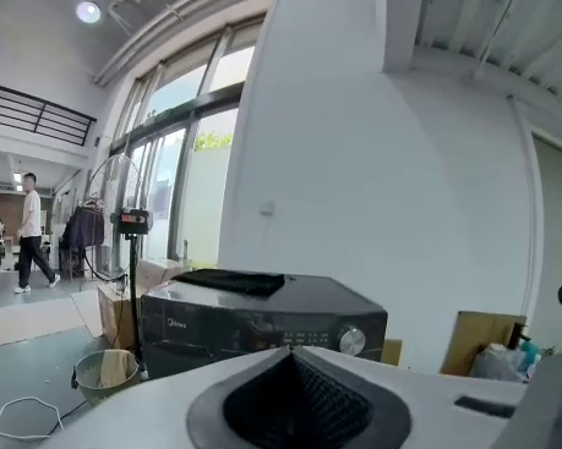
Can you tell me which is farther away, the machine at x=262, y=313 or point x=323, y=126?
=> In this photo, of the machine at x=262, y=313 and point x=323, y=126, the more distant one is point x=323, y=126.
Estimate the distance between the camera and point x=212, y=258.
=> The range from the camera to point x=212, y=258 is 70.7 inches.
How far from the camera would you say point x=376, y=251 is?
=> The camera depth at point x=376, y=251 is 40.1 inches.
